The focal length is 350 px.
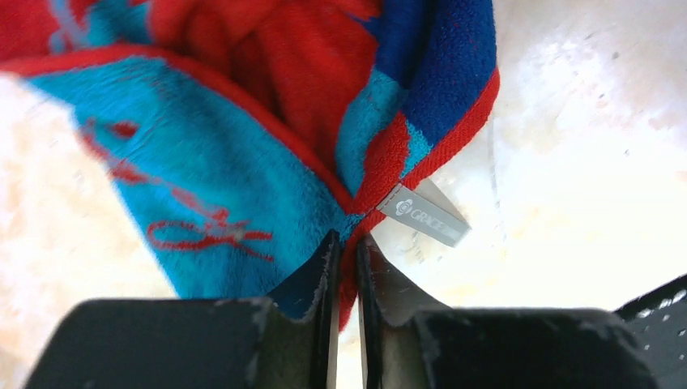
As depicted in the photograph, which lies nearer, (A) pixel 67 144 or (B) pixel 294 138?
(B) pixel 294 138

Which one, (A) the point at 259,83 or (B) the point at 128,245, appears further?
(B) the point at 128,245

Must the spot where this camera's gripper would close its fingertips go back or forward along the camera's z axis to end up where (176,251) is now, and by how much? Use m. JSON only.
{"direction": "forward", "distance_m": 0.019}

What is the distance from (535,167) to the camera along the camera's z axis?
0.148 metres

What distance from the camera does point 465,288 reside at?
17.5 cm

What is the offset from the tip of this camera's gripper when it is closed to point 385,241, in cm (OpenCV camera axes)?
(1.7, 0.3, 2.0)

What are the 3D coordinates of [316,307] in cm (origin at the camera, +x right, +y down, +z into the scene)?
(-0.7, 2.3, 7.2)

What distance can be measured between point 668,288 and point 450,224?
109 millimetres

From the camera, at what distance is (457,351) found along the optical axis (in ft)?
0.109

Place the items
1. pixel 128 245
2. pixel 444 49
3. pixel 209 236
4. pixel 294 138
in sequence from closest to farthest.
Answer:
pixel 444 49 → pixel 294 138 → pixel 209 236 → pixel 128 245

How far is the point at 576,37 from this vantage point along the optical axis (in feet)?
0.420

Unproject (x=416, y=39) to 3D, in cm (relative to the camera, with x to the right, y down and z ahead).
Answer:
(2.4, -5.6, 12.6)

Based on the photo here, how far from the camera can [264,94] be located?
0.145m

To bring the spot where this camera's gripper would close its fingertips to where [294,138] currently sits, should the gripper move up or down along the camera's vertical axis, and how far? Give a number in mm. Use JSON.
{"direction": "up", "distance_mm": 42}

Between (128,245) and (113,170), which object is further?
(128,245)

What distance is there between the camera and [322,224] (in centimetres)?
15.0

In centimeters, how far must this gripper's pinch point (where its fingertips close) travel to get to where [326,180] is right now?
2.7

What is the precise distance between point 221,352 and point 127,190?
15.9 cm

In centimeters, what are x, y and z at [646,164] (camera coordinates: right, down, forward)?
(12.3, -1.3, 14.3)

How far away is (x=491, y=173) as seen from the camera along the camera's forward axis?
15.1 cm

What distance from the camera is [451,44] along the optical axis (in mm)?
117

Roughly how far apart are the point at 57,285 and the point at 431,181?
0.223m

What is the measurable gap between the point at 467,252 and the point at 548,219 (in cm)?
3.9

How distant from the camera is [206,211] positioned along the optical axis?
15.9cm

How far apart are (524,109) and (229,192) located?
0.128 meters

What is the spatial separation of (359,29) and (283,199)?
75 millimetres

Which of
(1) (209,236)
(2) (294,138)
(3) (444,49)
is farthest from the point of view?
(1) (209,236)
